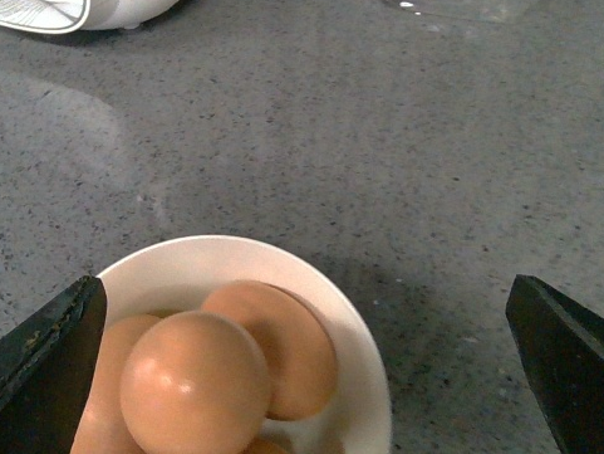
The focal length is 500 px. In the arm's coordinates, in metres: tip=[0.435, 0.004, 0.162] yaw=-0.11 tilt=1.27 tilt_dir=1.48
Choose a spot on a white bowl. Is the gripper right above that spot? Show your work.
White bowl: at (230, 254)
Spot straight below the gripper: (289, 440)
Error right in the image: about -0.020 m
Error up in the image: about 0.057 m
Image right, in the arm's axes = (cos(yaw), sin(yaw)) = (cos(-0.11), sin(-0.11)) = (0.994, -0.110)
Image up, in the arm's axes = (-sin(yaw), cos(yaw)) = (0.110, 0.994)
Move = error right * image right + error up * image up = -0.020 * (0.994, -0.110) + 0.057 * (0.110, 0.994) = (-0.014, 0.059) m
New position = tip + move = (0.435, 0.004) + (-0.014, 0.059) = (0.421, 0.063) m
Length of the move = sqrt((-0.014)^2 + 0.059^2) = 0.061 m
Lined up (within 0.02 m)? 0.061 >= 0.02, so no
